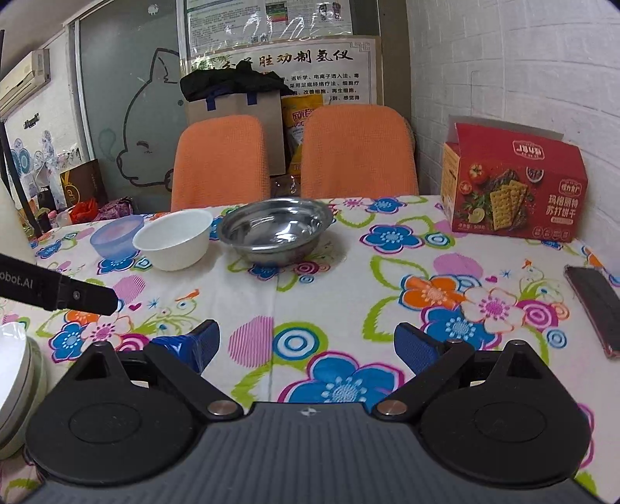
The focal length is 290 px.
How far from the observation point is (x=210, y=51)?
112.9cm

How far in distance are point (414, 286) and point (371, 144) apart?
28.17 inches

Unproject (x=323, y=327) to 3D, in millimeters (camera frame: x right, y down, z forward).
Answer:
(12, 69, 264)

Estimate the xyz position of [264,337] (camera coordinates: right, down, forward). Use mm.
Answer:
(-43, 78, 258)

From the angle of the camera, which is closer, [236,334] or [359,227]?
[236,334]

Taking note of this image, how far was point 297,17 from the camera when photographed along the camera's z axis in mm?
1032

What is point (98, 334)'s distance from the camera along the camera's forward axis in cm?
25.8

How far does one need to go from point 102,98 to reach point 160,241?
164.1 centimetres

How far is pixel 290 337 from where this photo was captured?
0.256 meters

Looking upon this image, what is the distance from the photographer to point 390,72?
3.804ft

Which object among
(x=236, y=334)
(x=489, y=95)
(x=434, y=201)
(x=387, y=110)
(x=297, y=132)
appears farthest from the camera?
(x=297, y=132)

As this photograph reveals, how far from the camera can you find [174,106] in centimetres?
131.0

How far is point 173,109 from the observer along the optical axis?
1321mm

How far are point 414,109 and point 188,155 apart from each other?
1.020 meters

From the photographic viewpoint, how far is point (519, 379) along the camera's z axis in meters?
0.056

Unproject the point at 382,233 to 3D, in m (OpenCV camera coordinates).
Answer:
(0.103, -0.027, 0.408)

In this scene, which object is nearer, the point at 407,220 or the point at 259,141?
the point at 407,220

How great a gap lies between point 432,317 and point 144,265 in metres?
0.388

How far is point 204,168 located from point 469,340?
95.4 cm

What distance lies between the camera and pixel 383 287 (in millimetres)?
307

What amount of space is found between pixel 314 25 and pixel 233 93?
1.703 ft

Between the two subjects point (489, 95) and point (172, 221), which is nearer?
point (172, 221)

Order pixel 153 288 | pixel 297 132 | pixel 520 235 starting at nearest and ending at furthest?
pixel 153 288, pixel 520 235, pixel 297 132
